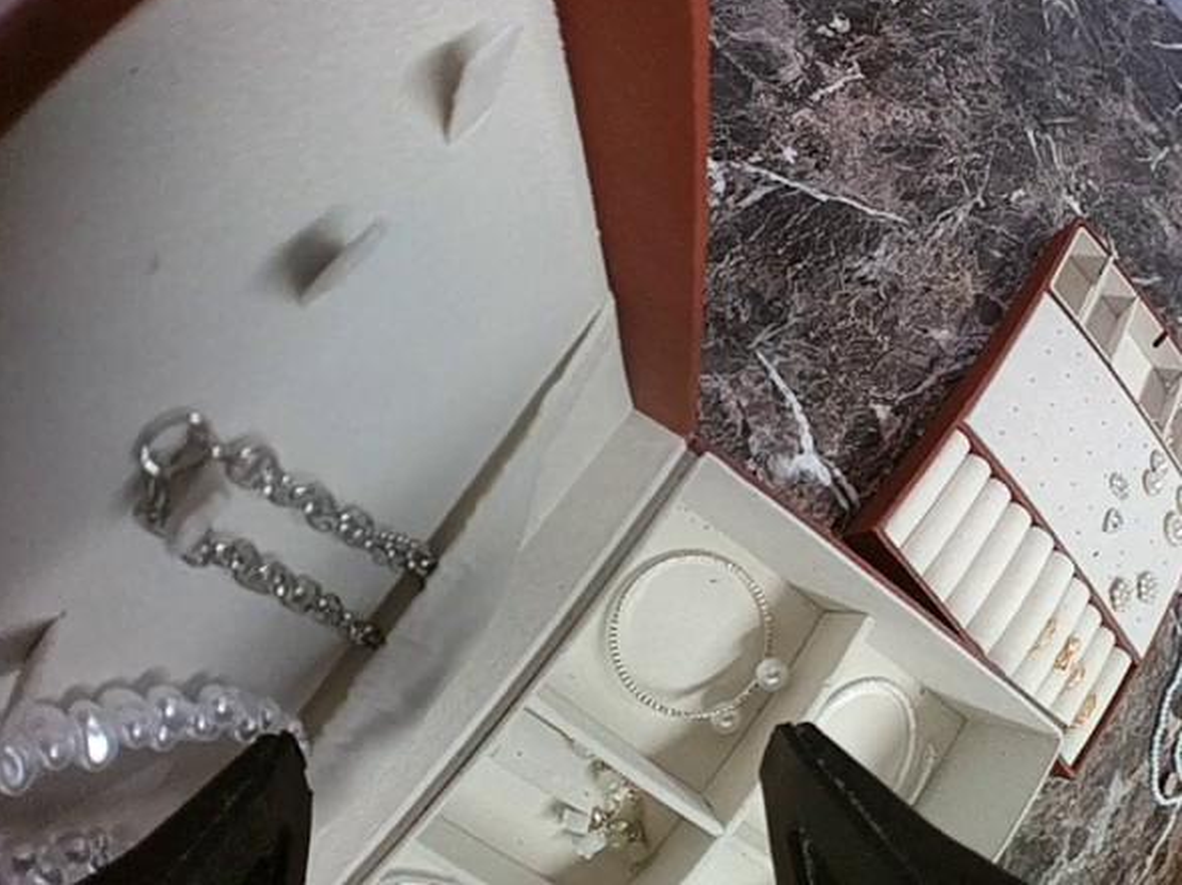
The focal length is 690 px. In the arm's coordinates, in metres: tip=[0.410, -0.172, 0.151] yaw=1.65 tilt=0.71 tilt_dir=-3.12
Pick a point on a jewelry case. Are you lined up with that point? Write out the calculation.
Jewelry case: at (310, 203)
Where the gripper would land if it went straight down: (524, 700)
Error right in the picture ≈ -0.024 m
Error up in the picture ≈ 0.063 m
Picture right, in the arm's axes = (cos(yaw), sin(yaw)) = (cos(1.65), sin(1.65)) = (-0.079, 0.997)
Picture up, in the arm's axes = (-sin(yaw), cos(yaw)) = (-0.997, -0.079)
Move = error right * picture right + error up * picture up = -0.024 * (-0.079, 0.997) + 0.063 * (-0.997, -0.079) = (-0.061, -0.029) m
New position = tip + move = (0.410, -0.172) + (-0.061, -0.029) = (0.349, -0.201) m
Length of the move = sqrt((-0.061)^2 + (-0.029)^2) = 0.068 m
Lined up (within 0.02 m)? 0.068 >= 0.02, so no
